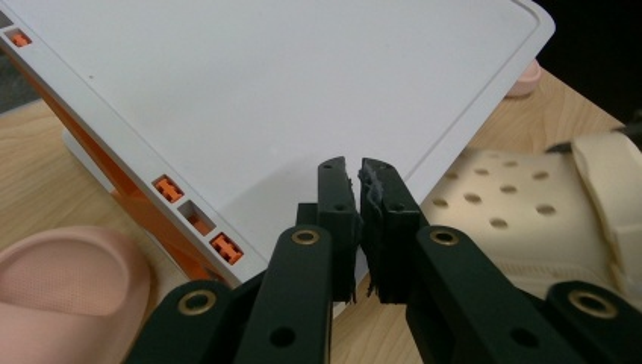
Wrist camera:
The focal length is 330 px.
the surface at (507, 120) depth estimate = 41.2 cm.
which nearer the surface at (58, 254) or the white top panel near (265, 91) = The white top panel near (265, 91).
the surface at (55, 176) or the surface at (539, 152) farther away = The surface at (539, 152).
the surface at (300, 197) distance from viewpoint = 11.2 cm.
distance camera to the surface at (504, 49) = 17.8 cm.
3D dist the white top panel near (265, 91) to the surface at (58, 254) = 18.9 cm.
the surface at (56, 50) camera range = 11.9 cm.
